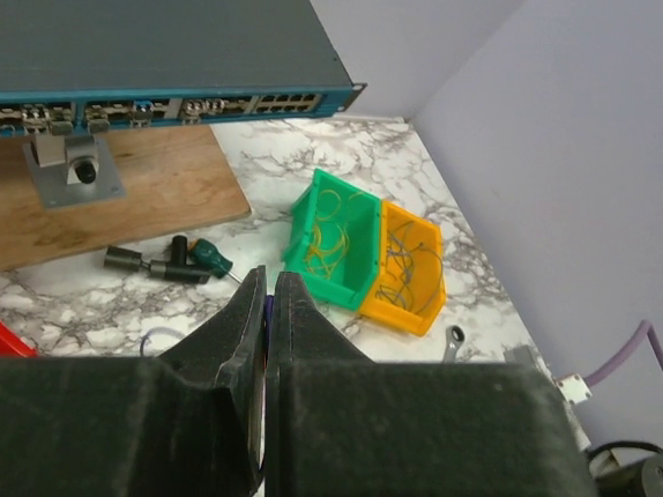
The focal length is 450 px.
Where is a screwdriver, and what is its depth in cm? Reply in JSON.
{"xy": [202, 251], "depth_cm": 58.2}
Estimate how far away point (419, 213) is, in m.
0.88
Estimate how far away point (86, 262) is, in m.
0.54
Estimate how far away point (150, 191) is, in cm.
61.4
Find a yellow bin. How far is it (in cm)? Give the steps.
Position in the image: (407, 297)
Opposite edges: (397, 327), (420, 218)
Apparent size = √((420 - 397)² + (327 - 218)²) = 111 px
Actual size ≈ 18.2 cm
Depth = focal length × actual size / apparent size = 450 × 18.2 / 111 = 73.8 cm
